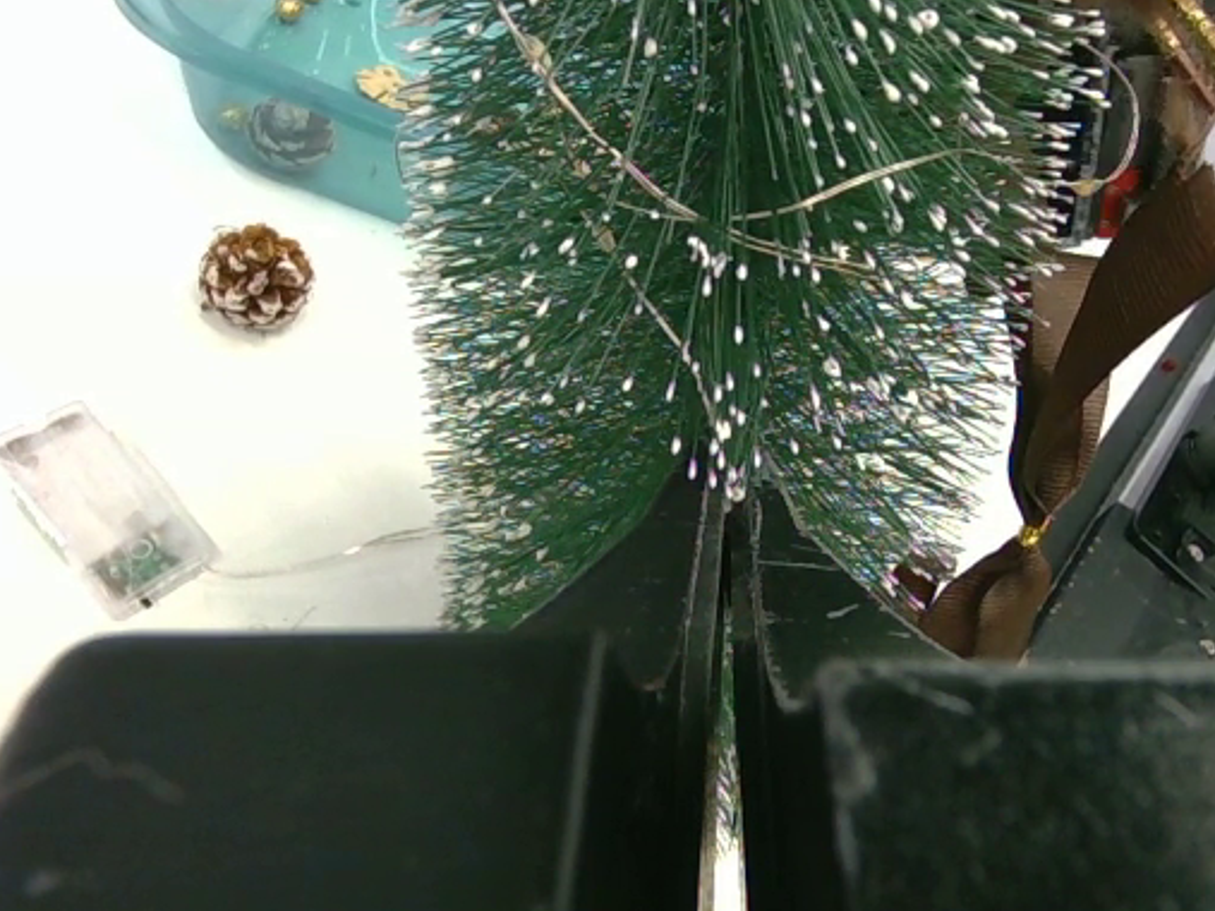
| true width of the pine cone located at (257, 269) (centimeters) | 4.2 |
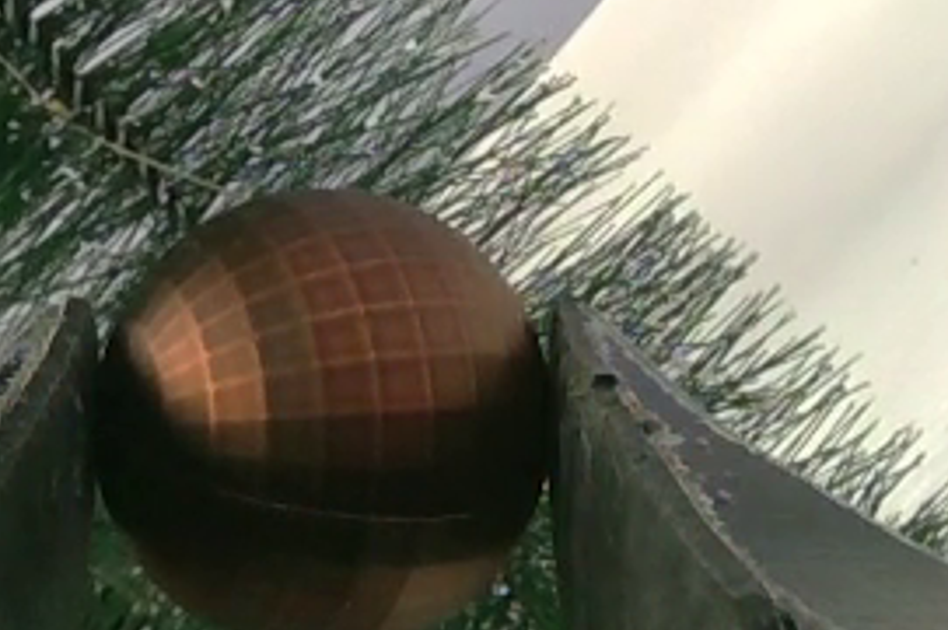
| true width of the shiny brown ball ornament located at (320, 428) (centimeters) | 4.2 |
